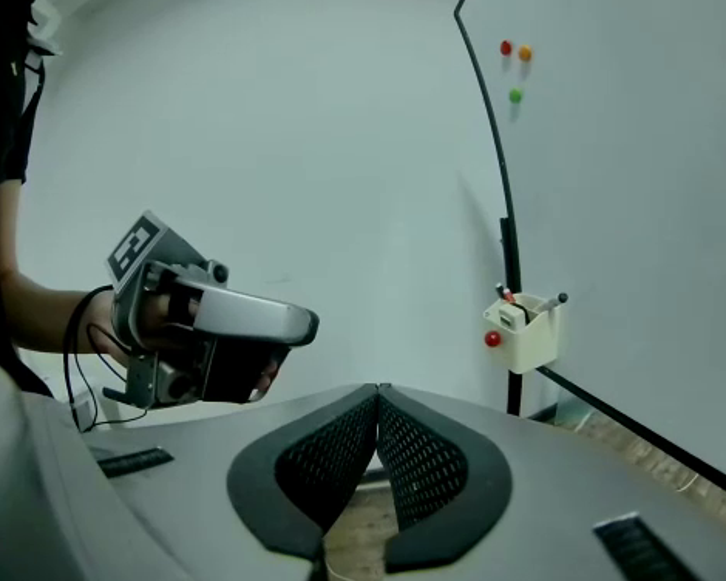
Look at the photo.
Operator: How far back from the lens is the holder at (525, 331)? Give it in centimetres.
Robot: 33.1 cm
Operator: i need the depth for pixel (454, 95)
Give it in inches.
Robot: 29.8 in
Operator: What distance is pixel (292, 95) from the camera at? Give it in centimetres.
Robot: 74.9 cm
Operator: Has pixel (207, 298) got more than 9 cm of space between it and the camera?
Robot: yes
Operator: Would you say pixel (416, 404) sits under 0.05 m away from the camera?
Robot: no
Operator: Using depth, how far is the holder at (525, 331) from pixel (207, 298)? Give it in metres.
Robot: 0.417 m
